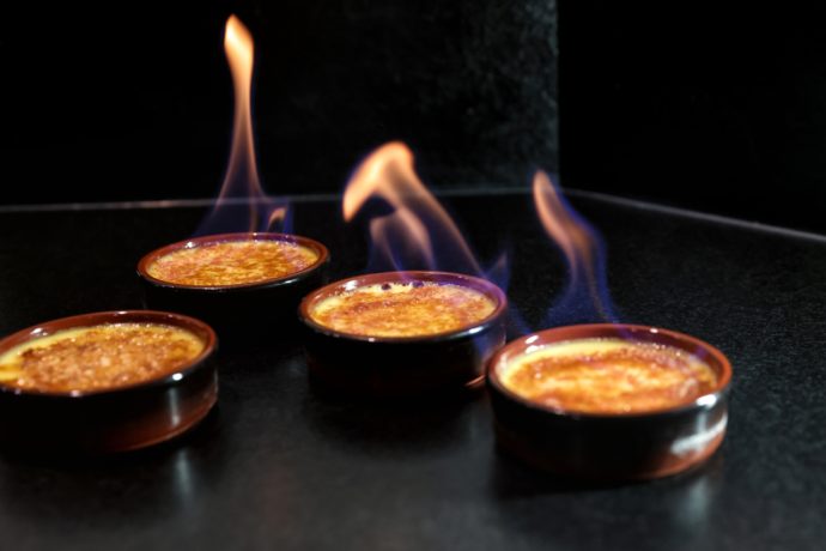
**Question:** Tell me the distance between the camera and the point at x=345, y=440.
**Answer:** 71.7 centimeters

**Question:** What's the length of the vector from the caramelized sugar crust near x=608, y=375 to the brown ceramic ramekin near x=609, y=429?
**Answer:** 6.8 centimeters

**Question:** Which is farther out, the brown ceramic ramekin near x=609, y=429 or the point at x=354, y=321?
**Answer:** the point at x=354, y=321

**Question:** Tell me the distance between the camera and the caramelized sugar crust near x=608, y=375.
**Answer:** 70.9 centimeters

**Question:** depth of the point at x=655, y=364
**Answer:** 72.0 centimeters

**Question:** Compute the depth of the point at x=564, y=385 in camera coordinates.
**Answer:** 70.1 centimeters

